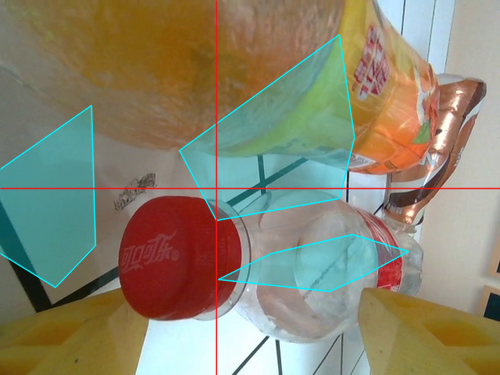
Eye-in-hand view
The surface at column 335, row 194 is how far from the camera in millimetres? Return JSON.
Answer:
{"result_mm": 223}
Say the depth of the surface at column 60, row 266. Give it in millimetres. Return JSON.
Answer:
{"result_mm": 88}
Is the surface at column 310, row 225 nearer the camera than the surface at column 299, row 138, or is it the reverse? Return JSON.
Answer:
{"result": "surface at column 299, row 138"}
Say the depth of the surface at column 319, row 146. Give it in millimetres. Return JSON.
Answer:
{"result_mm": 91}
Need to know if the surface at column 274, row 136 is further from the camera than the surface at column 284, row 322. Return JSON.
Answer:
{"result": false}
